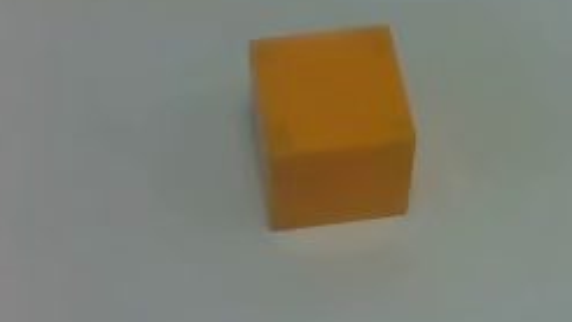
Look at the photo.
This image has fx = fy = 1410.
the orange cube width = 4.0 cm
